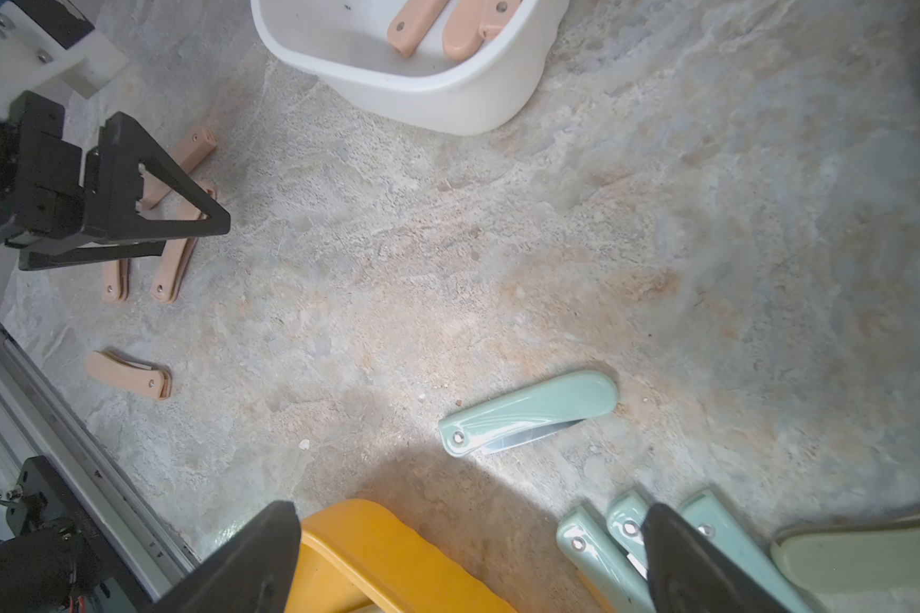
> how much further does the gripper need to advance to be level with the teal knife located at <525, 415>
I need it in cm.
8.7 cm
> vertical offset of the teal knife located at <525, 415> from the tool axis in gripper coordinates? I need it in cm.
Down by 4.6 cm
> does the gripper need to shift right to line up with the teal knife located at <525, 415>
Yep
